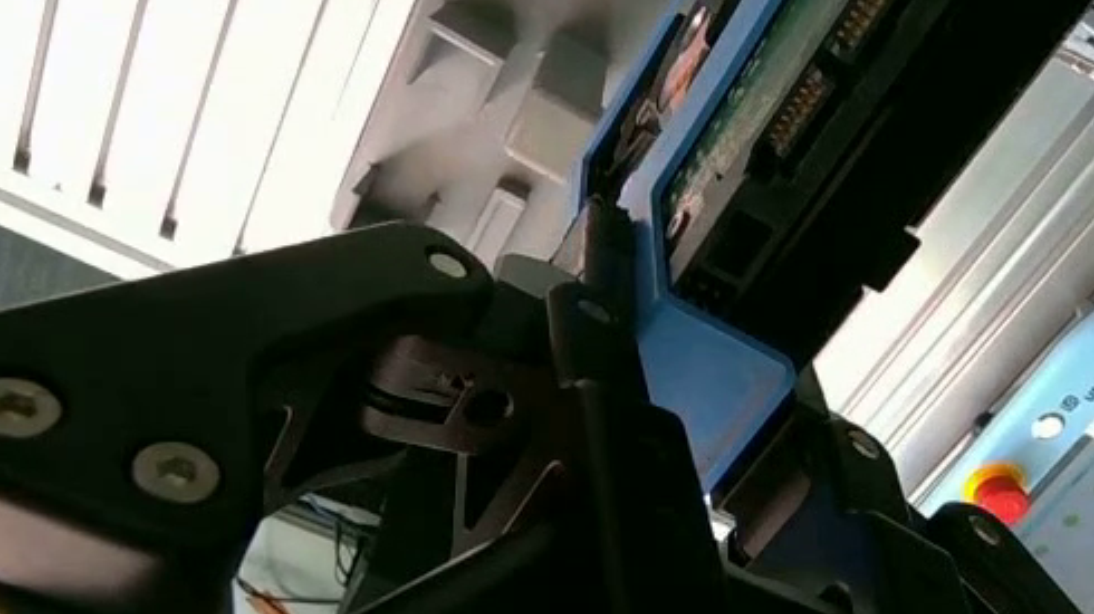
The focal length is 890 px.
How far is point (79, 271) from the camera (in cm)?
140.4
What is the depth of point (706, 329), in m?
0.129
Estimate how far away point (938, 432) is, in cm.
54.7
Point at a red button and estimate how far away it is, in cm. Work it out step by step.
Location: (1001, 494)
Edge pixels: (981, 482), (1026, 511)
Size in the image = √((1026 − 981)² + (511 − 482)²) = 54 px
Actual size ≈ 3.0 cm
Depth = focal length × actual size ÷ size in the image = 890 × 3.0 ÷ 54 = 49.4 cm
